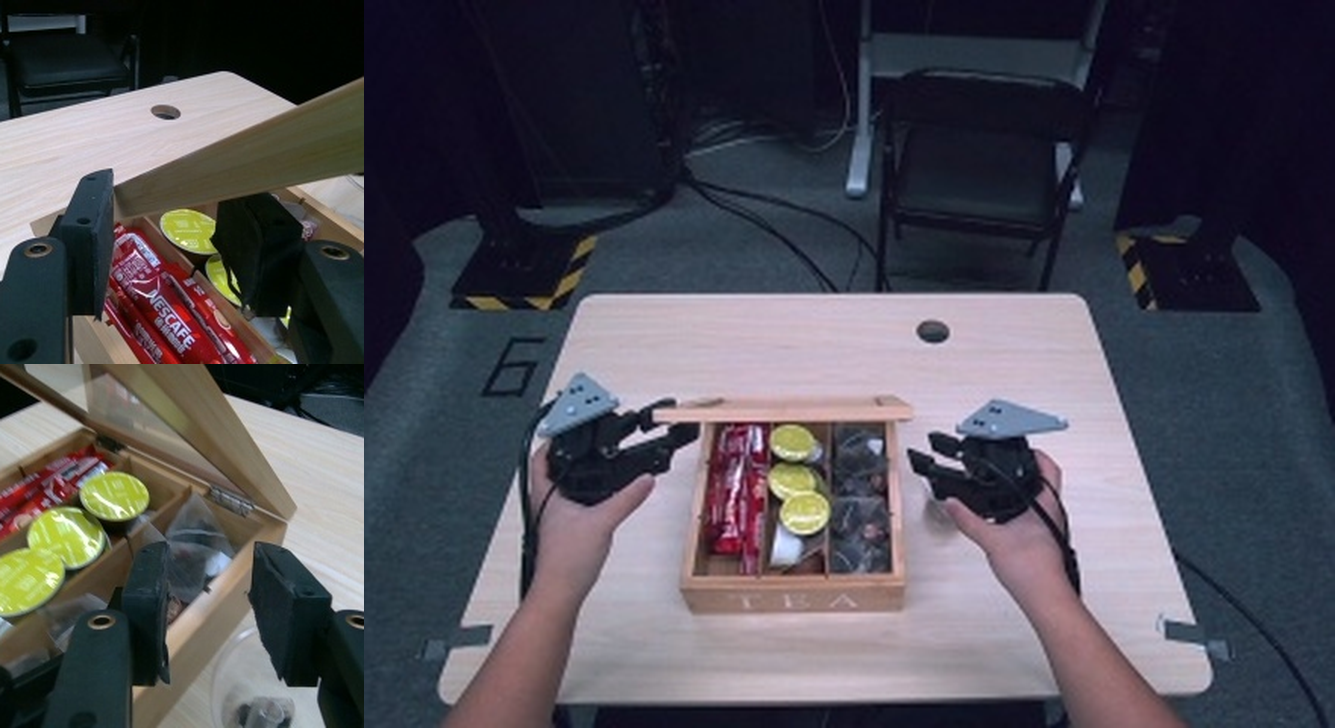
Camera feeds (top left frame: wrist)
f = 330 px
Input: Checking: how far is the red sachets at (163,319) from my camera right now? (Unit: m) Roughly is fine. Reply in plain English.
Output: The depth of the red sachets at (163,319) is 0.19 m.
Input: How far is the red sachets at (163,319) to the point at (105,202)? (Unit: m) Roughly is fine. Reply in plain English.
Output: A straight line from the red sachets at (163,319) to the point at (105,202) would be 0.13 m long.
Input: How far from the camera would you say the point at (102,344) is? (Unit: m) Roughly is fine. Reply in plain English.
Output: The point at (102,344) is at a depth of 0.18 m.
Input: Looking at this photo, would you say the point at (78,323) is nearer to the camera than the point at (258,163)? Answer yes or no.
Output: No
Input: How far is the point at (317,228) from where the picture was taken? (Unit: m) Roughly is fine. Reply in plain English.
Output: The z-distance from the camera to the point at (317,228) is 0.31 m.
